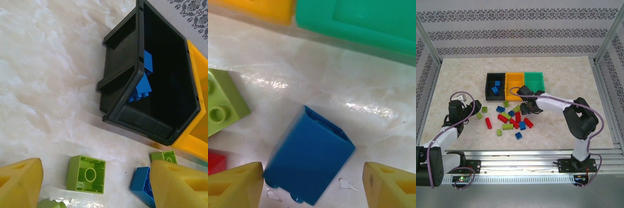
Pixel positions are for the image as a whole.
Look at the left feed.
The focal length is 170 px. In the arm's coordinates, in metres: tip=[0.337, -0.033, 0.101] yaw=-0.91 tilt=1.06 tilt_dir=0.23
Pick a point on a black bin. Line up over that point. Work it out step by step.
Black bin: at (132, 117)
Spot straight below the gripper: (38, 176)
Offset right in the picture: about 0.088 m
Offset up in the picture: about 0.067 m
Picture right, in the arm's axes = (cos(yaw), sin(yaw)) = (cos(-0.91), sin(-0.91)) = (0.614, -0.790)
Picture up, in the arm's axes = (-sin(yaw), cos(yaw)) = (0.790, 0.614)
Move = offset right * picture right + offset up * picture up = 0.088 * (0.614, -0.790) + 0.067 * (0.790, 0.614) = (0.107, -0.028) m
Target = tip + move = (0.337, -0.033) + (0.107, -0.028) = (0.444, -0.061) m
Distance to move = sqrt(0.107^2 + (-0.028)^2) = 0.111 m
Lined up before the move (within 0.02 m)? 0.111 >= 0.02, so no
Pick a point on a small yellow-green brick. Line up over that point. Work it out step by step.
Small yellow-green brick: at (85, 174)
Spot straight below the gripper: (38, 176)
Offset right in the picture: about 0.042 m
Offset up in the picture: about 0.003 m
Picture right, in the arm's axes = (cos(yaw), sin(yaw)) = (cos(-0.91), sin(-0.91)) = (0.614, -0.790)
Picture up, in the arm's axes = (-sin(yaw), cos(yaw)) = (0.790, 0.614)
Move = offset right * picture right + offset up * picture up = 0.042 * (0.614, -0.790) + 0.003 * (0.790, 0.614) = (0.028, -0.031) m
Target = tip + move = (0.337, -0.033) + (0.028, -0.031) = (0.365, -0.064) m
Distance to move = sqrt(0.028^2 + (-0.031)^2) = 0.042 m
Lined up before the move (within 0.02 m)? 0.042 >= 0.02, so no
